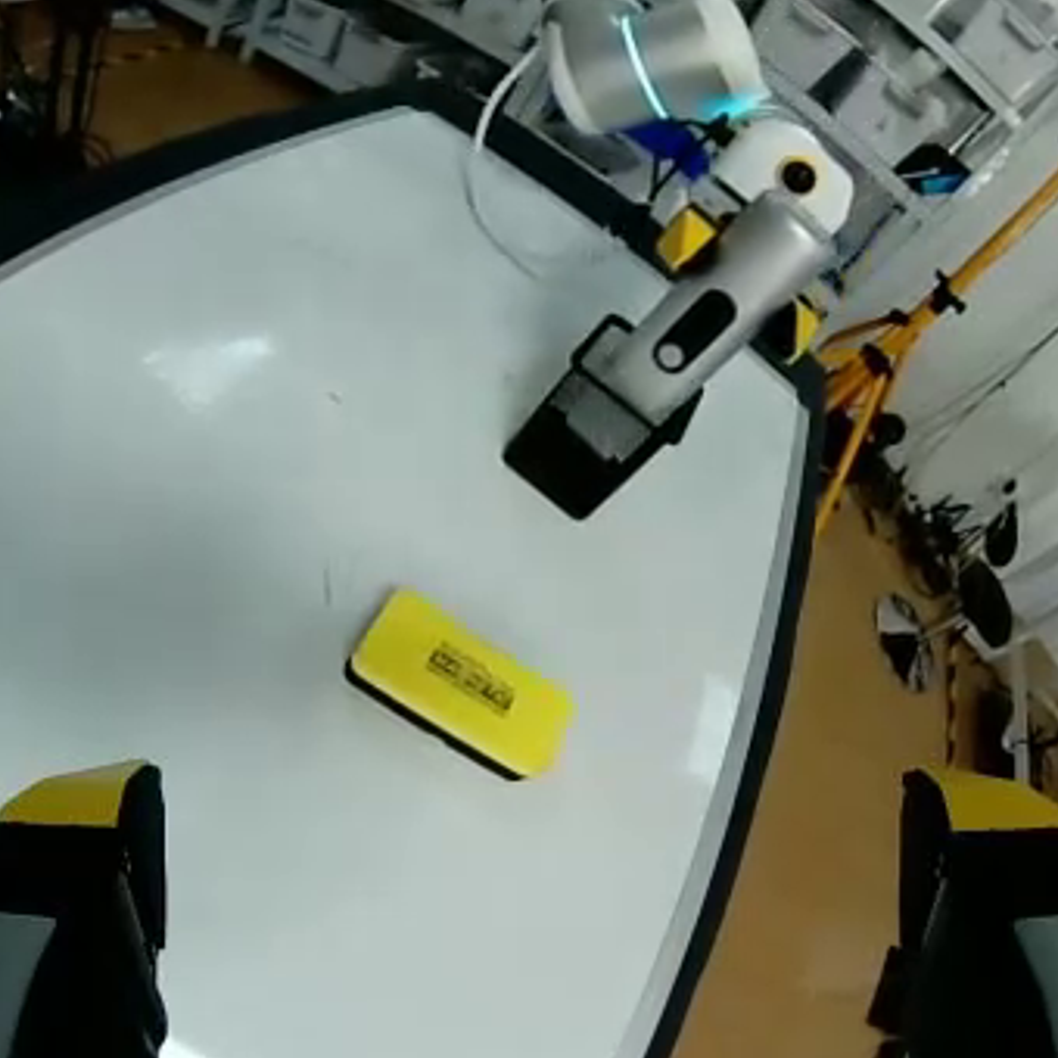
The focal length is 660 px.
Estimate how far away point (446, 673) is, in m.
0.304
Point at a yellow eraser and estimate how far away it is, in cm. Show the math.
Location: (437, 673)
Opposite edges: (372, 630), (556, 752)
Size in pixels = sqrt((556 - 372)**2 + (752 - 630)**2) = 221 px
True size ~ 10.8 cm
Depth = focal length * true size / size in pixels = 660 * 10.8 / 221 = 32.3 cm
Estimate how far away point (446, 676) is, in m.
0.304
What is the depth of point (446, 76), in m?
1.955
